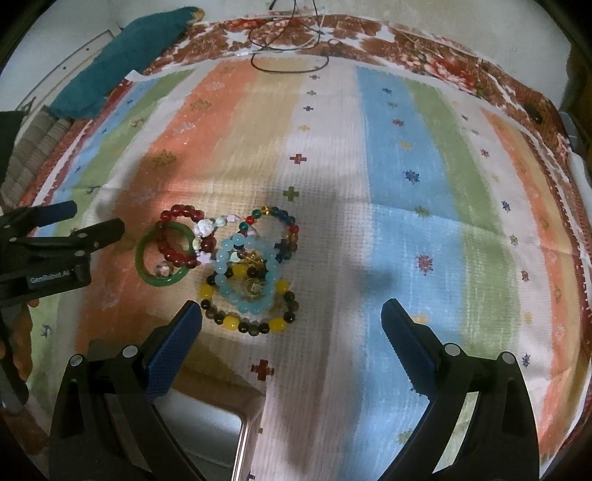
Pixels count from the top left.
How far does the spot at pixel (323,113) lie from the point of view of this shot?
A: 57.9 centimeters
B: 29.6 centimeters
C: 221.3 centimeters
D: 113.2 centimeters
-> B
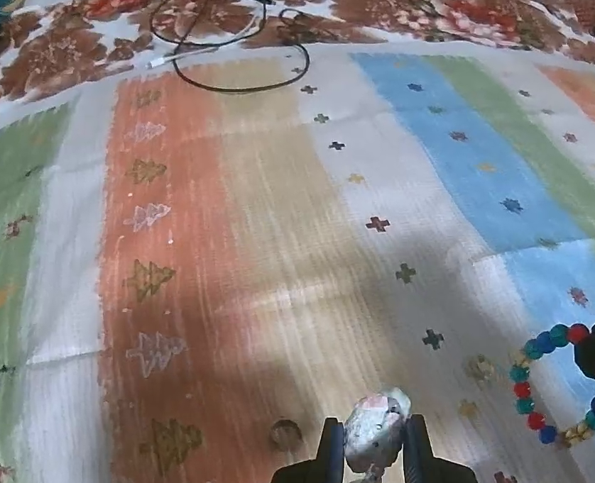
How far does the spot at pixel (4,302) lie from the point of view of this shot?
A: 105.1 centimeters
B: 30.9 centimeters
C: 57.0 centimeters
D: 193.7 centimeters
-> B
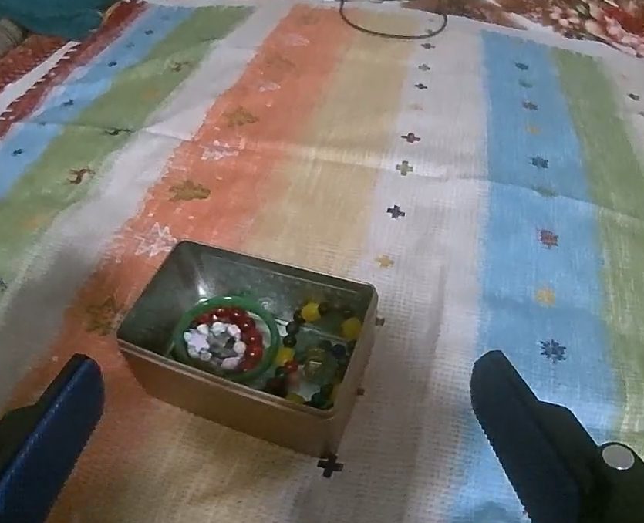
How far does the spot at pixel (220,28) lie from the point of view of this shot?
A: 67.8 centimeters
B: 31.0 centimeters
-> A
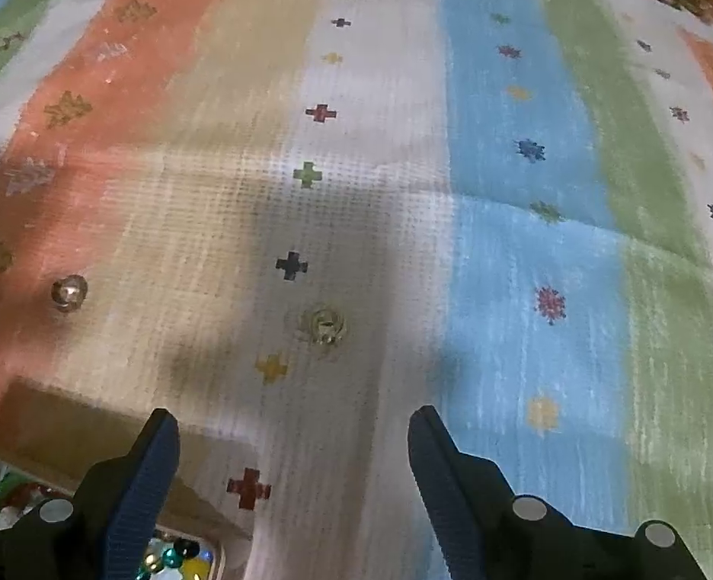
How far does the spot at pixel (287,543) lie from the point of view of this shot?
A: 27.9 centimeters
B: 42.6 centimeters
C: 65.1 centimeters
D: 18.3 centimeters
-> D
